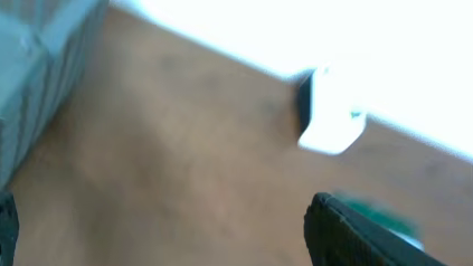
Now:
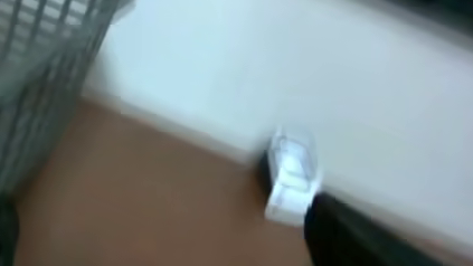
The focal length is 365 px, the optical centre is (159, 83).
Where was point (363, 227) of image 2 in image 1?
on the gripper
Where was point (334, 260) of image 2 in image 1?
on the gripper
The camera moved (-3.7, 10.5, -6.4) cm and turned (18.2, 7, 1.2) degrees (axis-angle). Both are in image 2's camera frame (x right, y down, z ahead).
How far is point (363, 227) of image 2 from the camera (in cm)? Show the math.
In image 1: it moves with the camera, so can't triangulate
Depth by eye ~ 7.1 cm
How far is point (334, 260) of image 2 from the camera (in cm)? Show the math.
In image 1: it moves with the camera, so can't triangulate
Depth by eye ~ 8.1 cm
